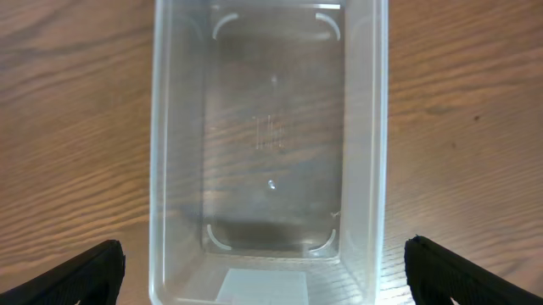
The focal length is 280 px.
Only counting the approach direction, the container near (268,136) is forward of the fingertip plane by nine inches.
